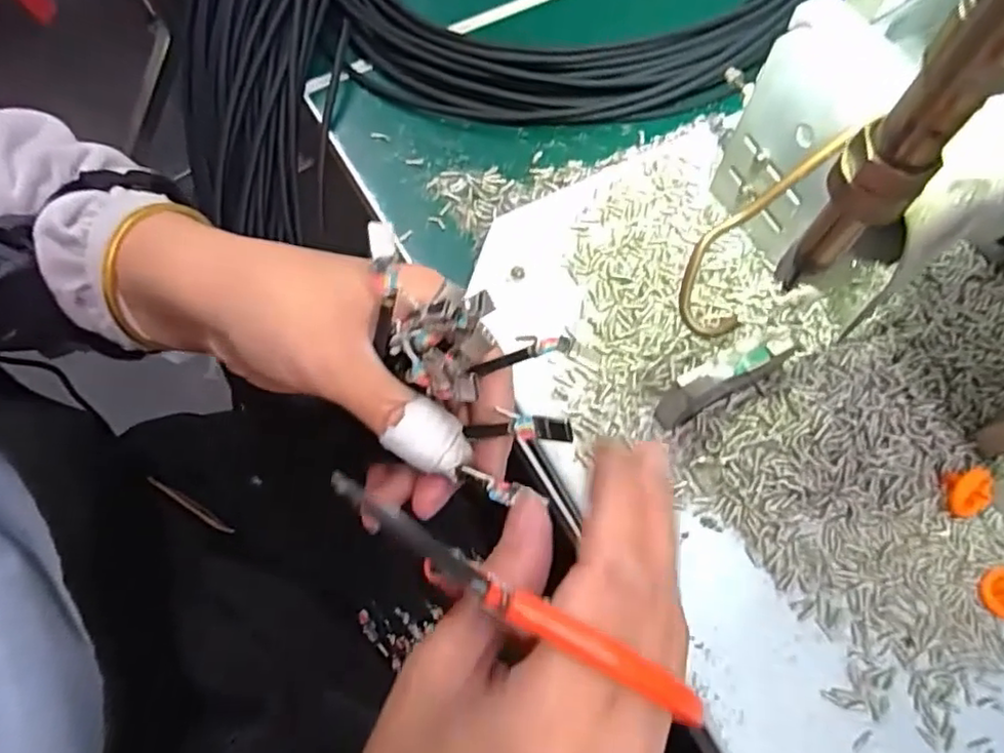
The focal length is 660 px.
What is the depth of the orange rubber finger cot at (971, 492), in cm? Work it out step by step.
Endpoints: (942, 491), (994, 491)
True size ≈ 2.1 cm
Size in the image = 994 - 942 = 52 px
Depth = focal length · true size / size in the image = 660 · 2.1 / 52 = 26.7 cm
